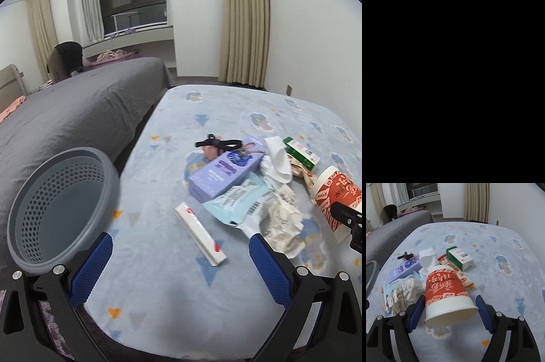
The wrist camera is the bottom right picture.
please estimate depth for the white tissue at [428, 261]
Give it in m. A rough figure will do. 0.20 m
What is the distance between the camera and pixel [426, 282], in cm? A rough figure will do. 12 cm
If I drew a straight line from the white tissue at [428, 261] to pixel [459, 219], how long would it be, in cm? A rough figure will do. 200 cm
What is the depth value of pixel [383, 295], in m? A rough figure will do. 0.17 m
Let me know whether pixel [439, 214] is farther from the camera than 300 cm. no
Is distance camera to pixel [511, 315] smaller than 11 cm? no
